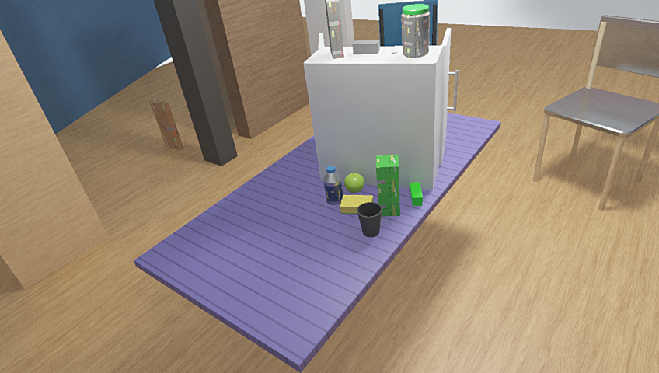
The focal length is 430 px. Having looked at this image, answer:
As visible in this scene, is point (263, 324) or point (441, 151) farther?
point (441, 151)

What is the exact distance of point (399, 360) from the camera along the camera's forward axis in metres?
1.652

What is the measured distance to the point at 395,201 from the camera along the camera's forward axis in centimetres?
138.0

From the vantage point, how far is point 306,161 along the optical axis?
1.784m

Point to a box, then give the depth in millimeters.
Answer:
(334,28), 1343 millimeters

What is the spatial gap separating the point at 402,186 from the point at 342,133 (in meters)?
0.292

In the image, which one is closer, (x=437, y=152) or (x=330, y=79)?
(x=330, y=79)

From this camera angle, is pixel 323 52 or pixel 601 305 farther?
pixel 601 305

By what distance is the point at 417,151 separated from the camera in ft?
4.717

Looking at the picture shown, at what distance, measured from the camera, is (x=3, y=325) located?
204.1 cm

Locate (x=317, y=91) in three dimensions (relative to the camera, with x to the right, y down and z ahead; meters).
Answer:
(-0.041, -0.321, 1.435)

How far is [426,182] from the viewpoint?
149.6 cm

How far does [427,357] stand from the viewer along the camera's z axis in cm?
165.0

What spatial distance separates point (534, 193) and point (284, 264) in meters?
1.736

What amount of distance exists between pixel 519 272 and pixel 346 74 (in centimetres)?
125.5

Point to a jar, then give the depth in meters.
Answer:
[415,30], 1.263 meters

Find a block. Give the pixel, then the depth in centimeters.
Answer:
(416, 194), 144.0 centimeters

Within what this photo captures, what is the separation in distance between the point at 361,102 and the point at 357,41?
20.3cm

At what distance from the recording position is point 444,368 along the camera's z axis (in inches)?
63.07

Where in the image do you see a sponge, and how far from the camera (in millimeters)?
(353, 203), 1439 millimeters

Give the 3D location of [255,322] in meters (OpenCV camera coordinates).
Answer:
(-0.194, 0.355, 1.114)
